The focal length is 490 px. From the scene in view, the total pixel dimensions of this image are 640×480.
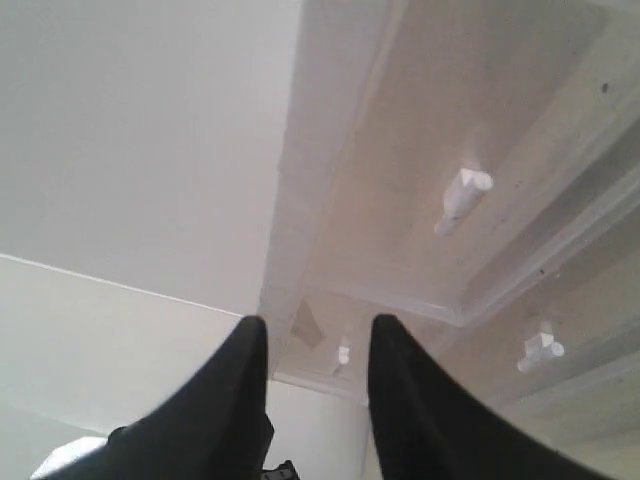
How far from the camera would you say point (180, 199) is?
0.646m

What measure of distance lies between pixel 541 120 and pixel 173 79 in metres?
0.404

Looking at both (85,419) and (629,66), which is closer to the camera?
(629,66)

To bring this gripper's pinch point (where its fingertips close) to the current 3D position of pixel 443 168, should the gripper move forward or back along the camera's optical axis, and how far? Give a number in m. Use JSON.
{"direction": "forward", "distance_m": 0.036}

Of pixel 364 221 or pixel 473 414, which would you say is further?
pixel 364 221

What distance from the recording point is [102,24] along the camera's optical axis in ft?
1.424

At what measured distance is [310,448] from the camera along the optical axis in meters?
0.838

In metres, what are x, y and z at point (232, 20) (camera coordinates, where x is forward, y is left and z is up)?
(0.402, 0.069, 0.161)

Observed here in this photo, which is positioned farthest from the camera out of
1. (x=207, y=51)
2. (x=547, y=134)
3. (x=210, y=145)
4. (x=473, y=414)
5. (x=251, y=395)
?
(x=210, y=145)

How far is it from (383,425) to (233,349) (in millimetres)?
35

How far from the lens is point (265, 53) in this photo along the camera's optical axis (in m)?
0.425

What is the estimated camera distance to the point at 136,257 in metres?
0.819

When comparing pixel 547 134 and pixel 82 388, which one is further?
pixel 82 388

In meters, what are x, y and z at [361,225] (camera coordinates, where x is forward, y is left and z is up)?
(0.190, -0.017, -0.002)

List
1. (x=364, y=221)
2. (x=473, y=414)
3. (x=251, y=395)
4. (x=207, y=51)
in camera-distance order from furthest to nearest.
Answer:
(x=207, y=51) > (x=364, y=221) > (x=251, y=395) > (x=473, y=414)

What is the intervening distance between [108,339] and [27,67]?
1.970 feet

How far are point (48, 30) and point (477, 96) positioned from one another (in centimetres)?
45.2

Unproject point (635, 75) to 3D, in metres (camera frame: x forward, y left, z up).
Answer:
(0.116, -0.074, 0.034)

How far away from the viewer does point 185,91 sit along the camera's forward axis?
0.480 meters

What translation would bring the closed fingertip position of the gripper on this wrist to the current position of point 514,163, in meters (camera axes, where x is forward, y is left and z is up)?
(0.026, -0.059, 0.048)

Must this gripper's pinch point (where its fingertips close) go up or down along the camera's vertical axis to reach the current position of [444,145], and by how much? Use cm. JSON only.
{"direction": "up", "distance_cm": 5.4}

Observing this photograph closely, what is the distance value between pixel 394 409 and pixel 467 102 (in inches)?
3.30

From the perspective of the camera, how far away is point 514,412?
1.064 feet

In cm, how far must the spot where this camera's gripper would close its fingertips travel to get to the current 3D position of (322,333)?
17.7

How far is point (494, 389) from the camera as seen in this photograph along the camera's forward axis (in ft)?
0.966

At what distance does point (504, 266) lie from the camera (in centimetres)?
18.7

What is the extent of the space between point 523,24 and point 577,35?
0.039 ft
